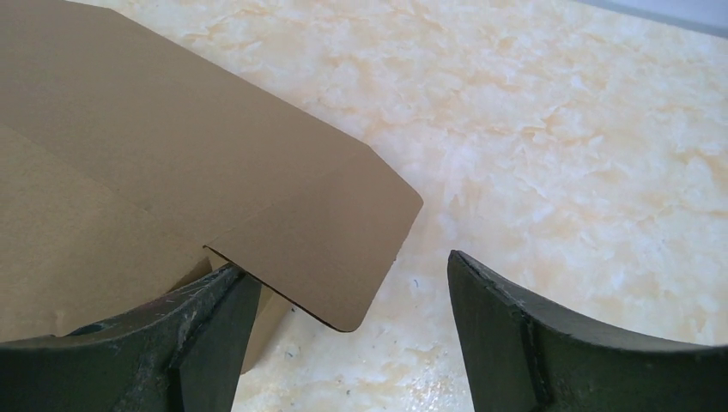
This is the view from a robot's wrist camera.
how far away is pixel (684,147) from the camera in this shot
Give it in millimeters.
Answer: The z-distance from the camera to pixel (684,147) is 356 millimeters.
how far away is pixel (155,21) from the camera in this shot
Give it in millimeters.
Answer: The z-distance from the camera to pixel (155,21) is 379 millimeters.
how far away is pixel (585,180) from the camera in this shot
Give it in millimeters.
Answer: The z-distance from the camera to pixel (585,180) is 342 millimeters.
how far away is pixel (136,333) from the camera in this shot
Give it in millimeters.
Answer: The z-distance from the camera to pixel (136,333) is 69 millimeters.
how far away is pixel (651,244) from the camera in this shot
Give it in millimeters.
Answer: The z-distance from the camera to pixel (651,244) is 326 millimeters.
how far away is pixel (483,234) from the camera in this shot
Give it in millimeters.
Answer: The z-distance from the camera to pixel (483,234) is 324 millimeters.
